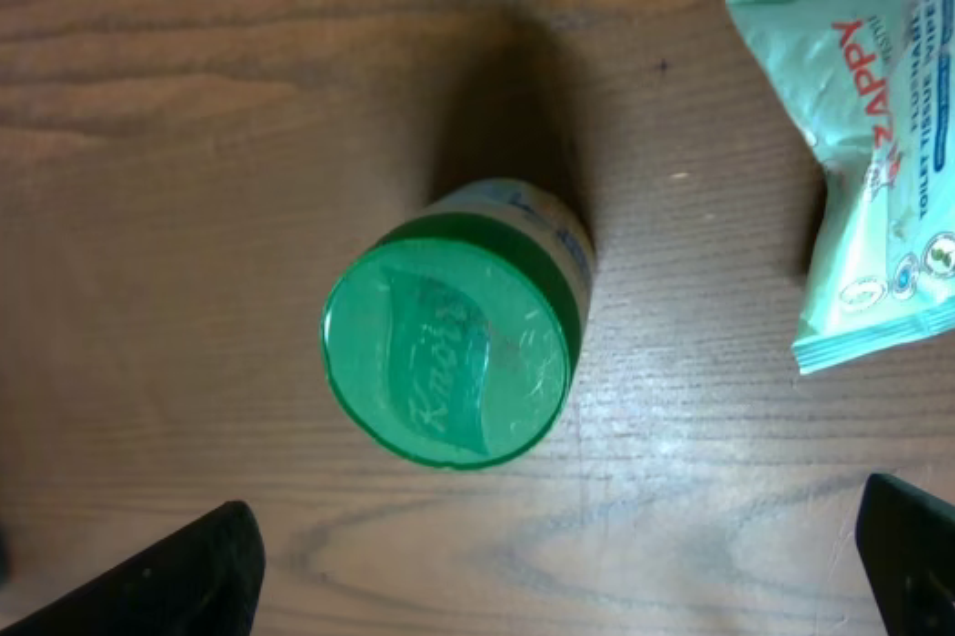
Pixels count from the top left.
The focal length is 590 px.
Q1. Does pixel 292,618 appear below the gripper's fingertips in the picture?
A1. Yes

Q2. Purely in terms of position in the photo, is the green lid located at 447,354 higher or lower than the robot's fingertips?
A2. Higher

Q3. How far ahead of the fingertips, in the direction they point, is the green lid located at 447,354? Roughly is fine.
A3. Around 6 cm

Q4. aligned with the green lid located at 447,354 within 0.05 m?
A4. Yes

